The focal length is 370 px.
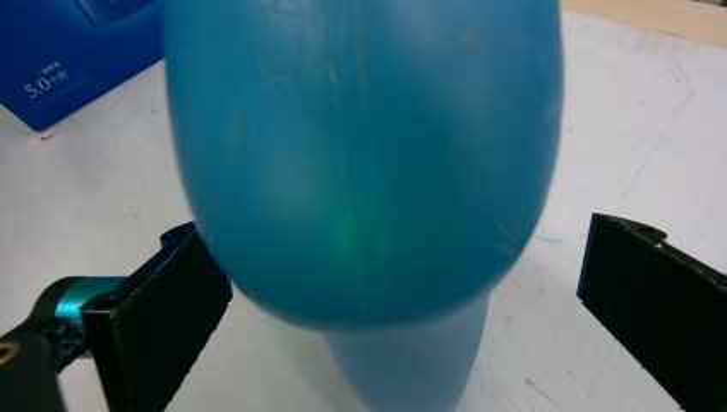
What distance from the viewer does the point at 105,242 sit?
0.780 ft

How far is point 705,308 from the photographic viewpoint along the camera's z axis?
64 mm

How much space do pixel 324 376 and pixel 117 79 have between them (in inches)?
13.02

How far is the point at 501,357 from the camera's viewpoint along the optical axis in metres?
0.167

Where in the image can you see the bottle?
(360, 163)

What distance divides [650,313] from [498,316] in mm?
107

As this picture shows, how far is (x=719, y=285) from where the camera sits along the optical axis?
62mm

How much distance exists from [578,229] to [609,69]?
136 millimetres

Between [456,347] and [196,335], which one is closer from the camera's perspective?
[196,335]

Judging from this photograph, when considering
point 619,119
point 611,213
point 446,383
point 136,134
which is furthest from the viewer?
point 136,134

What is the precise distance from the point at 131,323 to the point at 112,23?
356 millimetres

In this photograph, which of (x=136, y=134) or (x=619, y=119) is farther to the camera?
(x=136, y=134)

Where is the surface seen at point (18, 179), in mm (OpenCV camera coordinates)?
(-268, -20, 287)

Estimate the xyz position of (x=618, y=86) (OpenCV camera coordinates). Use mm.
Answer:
(171, -79, 247)

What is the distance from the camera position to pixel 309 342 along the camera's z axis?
18.3 cm

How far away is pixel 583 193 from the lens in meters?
0.207

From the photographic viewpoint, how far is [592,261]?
0.093 m

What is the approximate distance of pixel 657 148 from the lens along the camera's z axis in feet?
0.709
